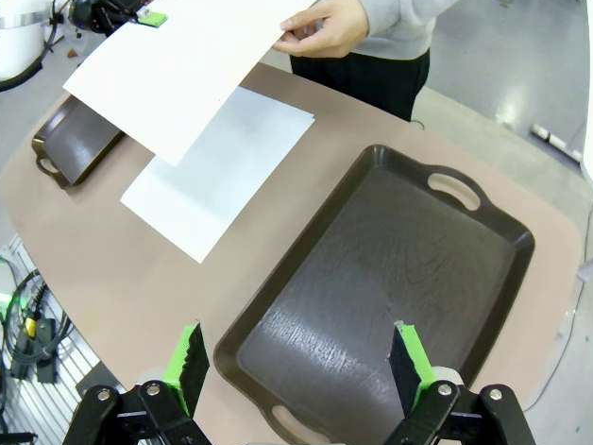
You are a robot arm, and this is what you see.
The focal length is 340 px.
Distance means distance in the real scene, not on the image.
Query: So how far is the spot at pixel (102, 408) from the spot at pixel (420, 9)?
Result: 53.8 cm
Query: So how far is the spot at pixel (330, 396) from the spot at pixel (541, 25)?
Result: 311.6 cm
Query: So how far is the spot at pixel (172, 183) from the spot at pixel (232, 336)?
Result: 27.9 cm
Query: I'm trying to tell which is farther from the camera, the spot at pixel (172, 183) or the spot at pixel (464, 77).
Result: the spot at pixel (464, 77)
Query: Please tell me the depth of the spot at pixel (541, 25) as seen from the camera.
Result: 193.3 cm
